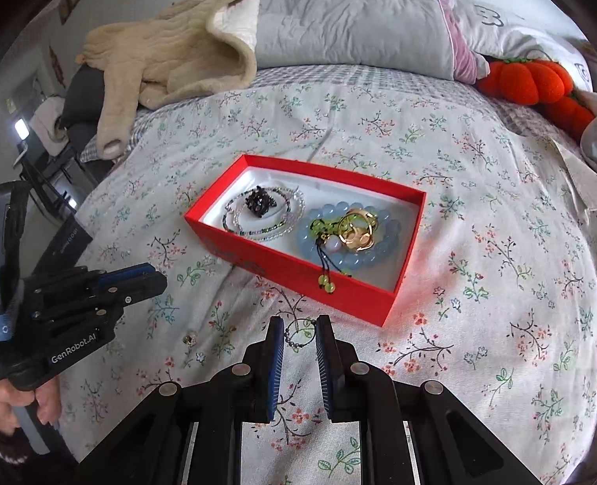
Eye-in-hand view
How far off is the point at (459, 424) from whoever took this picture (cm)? About 4.4 centimeters.
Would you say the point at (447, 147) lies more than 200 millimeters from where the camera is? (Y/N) Y.
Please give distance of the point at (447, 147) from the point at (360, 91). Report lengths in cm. About 17.8 centimeters.
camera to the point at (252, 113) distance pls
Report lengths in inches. About 16.3 inches.
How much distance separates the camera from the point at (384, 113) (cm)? About 33.3 centimeters.
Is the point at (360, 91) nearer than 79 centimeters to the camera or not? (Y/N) Y.
